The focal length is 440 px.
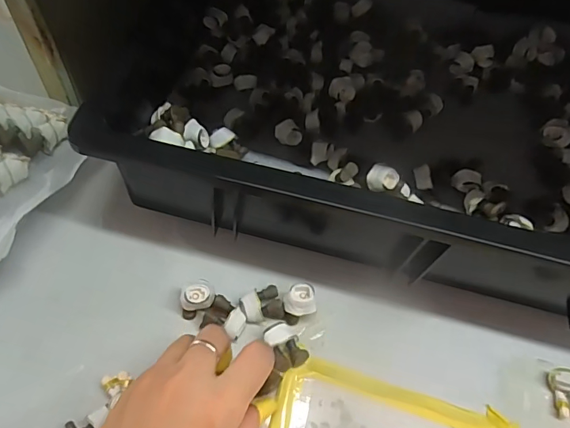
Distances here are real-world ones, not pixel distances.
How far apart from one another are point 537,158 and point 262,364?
1.014ft

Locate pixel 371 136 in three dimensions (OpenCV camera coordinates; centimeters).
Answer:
(7.3, -6.7, 38.5)

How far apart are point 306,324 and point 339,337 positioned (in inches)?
1.00

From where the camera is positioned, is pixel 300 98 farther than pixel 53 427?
Yes

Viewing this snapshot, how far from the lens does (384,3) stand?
0.43 meters

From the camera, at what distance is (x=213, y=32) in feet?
1.31

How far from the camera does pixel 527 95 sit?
1.416 ft

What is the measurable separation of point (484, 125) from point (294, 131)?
0.583ft

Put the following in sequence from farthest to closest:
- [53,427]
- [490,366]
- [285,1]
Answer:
1. [285,1]
2. [490,366]
3. [53,427]

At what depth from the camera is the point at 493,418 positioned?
0.30m

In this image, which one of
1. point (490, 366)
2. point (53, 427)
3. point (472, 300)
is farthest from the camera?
point (472, 300)

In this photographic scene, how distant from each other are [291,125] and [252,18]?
0.13m

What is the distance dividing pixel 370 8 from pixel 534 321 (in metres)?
0.32

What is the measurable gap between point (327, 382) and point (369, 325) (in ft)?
0.19

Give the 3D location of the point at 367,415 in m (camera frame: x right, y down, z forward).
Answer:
(0.053, 0.130, 0.288)

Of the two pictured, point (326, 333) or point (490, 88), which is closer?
point (326, 333)

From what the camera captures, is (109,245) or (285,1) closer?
(109,245)

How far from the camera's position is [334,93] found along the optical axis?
38.6 centimetres

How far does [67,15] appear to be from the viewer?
0.28 meters

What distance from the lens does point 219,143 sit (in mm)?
342

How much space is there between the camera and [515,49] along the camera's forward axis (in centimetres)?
44.1

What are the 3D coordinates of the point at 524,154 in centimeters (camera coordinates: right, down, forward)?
(20.6, -5.2, 39.7)

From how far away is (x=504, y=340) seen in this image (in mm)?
347
